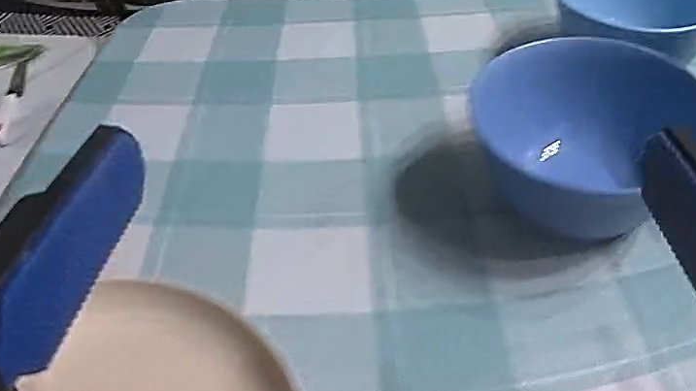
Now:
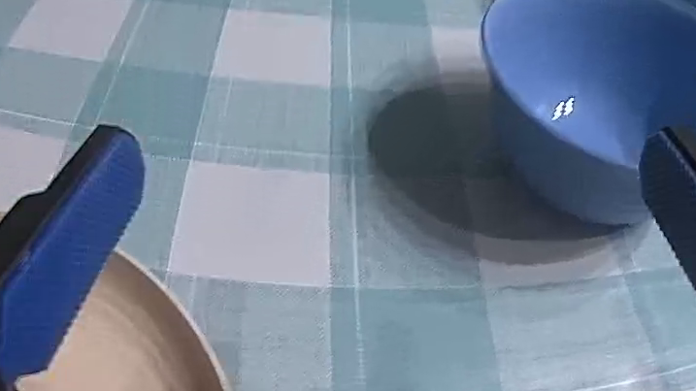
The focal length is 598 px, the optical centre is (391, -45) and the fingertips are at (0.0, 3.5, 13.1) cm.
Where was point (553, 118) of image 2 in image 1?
[539, 162]
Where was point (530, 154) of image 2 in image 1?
[520, 195]
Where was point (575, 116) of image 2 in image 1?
[561, 155]
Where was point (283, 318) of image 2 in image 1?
[336, 338]
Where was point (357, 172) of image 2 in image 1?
[388, 222]
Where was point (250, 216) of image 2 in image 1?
[305, 266]
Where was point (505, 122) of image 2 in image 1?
[496, 173]
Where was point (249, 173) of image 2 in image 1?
[302, 233]
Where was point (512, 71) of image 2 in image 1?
[496, 131]
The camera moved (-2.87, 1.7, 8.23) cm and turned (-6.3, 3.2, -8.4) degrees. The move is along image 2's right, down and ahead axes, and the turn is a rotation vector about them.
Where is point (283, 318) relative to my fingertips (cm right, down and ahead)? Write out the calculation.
Match in image 1: (336, 338)
Lens distortion: too large to triangulate
Depth ≈ 22.7 cm
Right of the camera ≈ -4.8 cm
Down from the camera ≈ 16.1 cm
Offset = (right, down, depth) − fingertips = (-4.8, 16.1, 22.7) − (0.0, 3.5, 13.1) = (-4.8, 12.6, 9.6) cm
Between the fingers? no
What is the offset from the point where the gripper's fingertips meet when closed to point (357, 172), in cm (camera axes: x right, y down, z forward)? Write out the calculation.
Match in image 1: (388, 222)
Lens distortion: too large to triangulate
Depth ≈ 31.4 cm
Right of the camera ≈ -1.9 cm
Down from the camera ≈ 11.9 cm
Offset = (right, down, depth) − fingertips = (-1.9, 11.9, 31.4) − (0.0, 3.5, 13.1) = (-1.9, 8.4, 18.3) cm
Between the fingers? no
